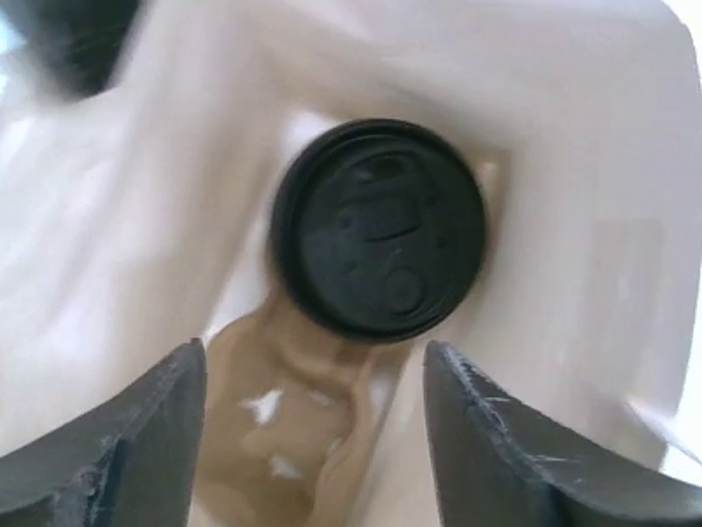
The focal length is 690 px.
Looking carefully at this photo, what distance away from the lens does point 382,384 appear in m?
0.38

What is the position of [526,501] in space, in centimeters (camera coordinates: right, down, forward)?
(2.0, 2.8, 8.0)

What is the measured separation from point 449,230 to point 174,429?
8.81 inches

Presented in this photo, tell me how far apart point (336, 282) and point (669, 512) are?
261mm

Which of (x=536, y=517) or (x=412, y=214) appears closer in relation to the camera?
(x=536, y=517)

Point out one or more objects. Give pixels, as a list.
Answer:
- bag (105, 223)
- carrier (280, 459)

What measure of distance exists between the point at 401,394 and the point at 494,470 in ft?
0.94

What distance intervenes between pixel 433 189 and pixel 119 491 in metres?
0.25

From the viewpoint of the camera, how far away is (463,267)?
12.80 inches

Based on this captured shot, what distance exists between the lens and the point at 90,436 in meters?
0.09

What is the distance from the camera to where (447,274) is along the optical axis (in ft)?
1.06

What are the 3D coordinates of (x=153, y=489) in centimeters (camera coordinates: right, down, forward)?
(-3.1, 3.5, 10.4)

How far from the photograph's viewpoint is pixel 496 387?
0.12m

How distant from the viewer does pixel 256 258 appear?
0.39 meters

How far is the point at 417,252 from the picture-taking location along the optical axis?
1.059 feet

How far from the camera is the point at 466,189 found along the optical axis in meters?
0.32
